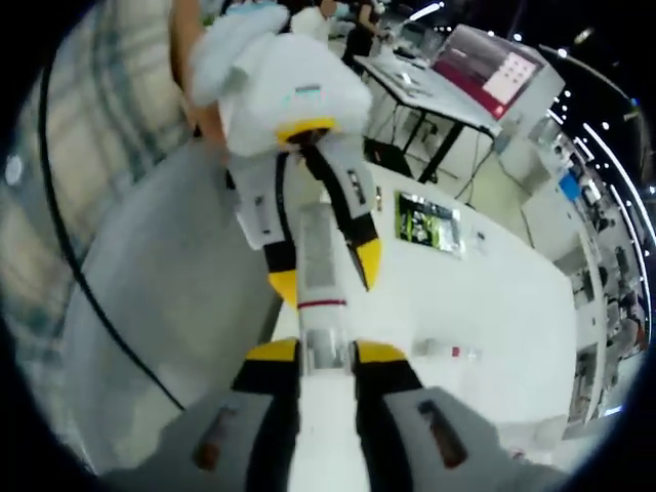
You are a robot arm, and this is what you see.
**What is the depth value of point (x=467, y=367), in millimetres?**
251

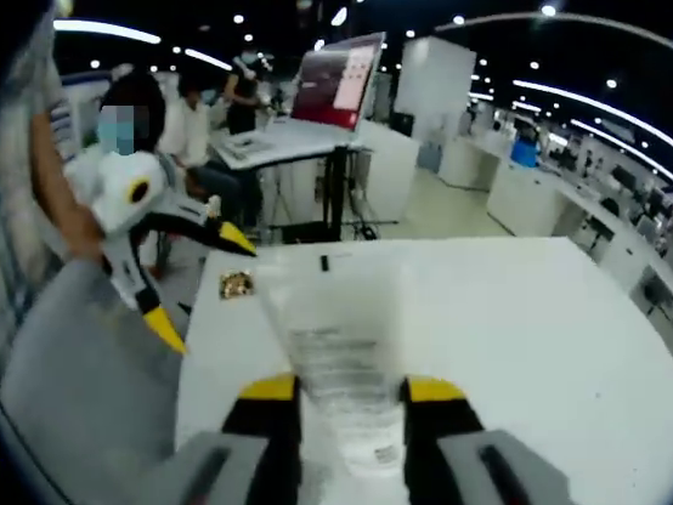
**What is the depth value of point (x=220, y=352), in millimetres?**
284

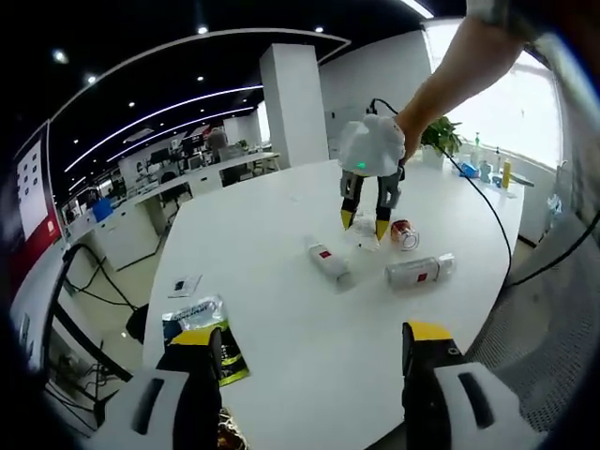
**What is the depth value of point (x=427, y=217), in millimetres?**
424

